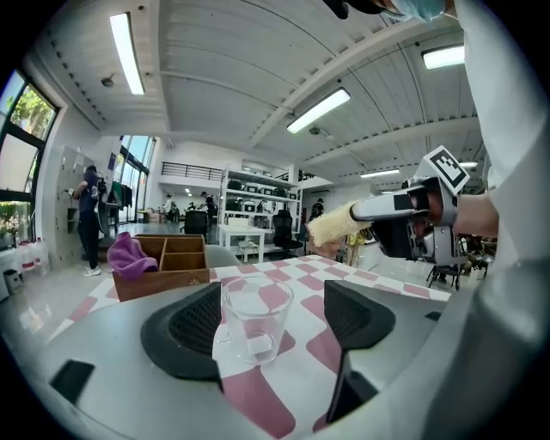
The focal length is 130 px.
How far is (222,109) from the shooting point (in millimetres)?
1852

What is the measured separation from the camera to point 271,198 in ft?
9.74

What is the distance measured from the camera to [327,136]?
7.227ft

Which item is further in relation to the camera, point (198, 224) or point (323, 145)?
point (323, 145)

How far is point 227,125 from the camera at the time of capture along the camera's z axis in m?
2.35

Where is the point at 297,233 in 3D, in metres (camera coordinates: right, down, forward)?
(0.561, 0.342, 3.267)

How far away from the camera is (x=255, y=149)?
3.13 meters

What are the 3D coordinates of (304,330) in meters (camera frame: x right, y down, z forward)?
(0.049, 0.188, 0.179)

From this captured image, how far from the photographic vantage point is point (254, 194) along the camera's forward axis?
271.5 cm

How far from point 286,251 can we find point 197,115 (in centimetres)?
349.9

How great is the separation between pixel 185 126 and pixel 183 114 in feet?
1.39

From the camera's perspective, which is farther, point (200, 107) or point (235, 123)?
point (235, 123)

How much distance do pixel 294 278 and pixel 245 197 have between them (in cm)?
287.0

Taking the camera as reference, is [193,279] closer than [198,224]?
Yes

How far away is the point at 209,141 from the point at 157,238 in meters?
3.22

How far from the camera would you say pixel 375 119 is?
5.556 feet

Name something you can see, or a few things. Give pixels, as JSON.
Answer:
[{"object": "cup", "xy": [255, 318]}]

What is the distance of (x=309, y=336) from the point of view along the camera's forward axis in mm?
165
